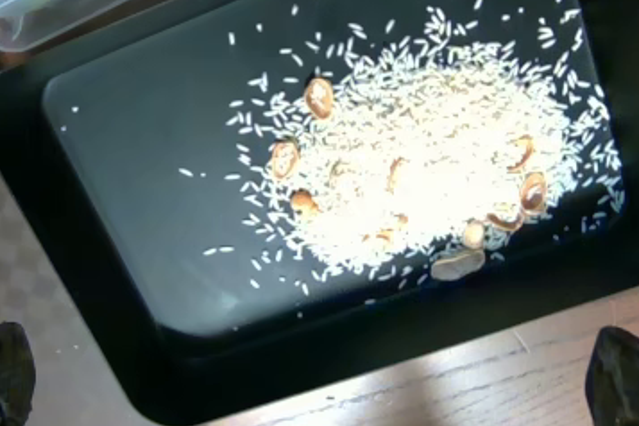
L/R of the black tray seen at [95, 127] w.r.t. gripper: Left
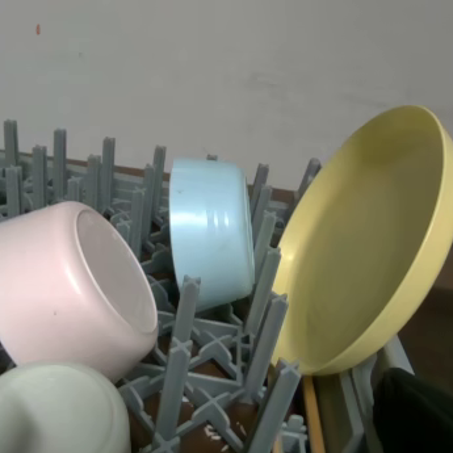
L/R of the cup seen at [209, 198] w.r.t. gripper: Right
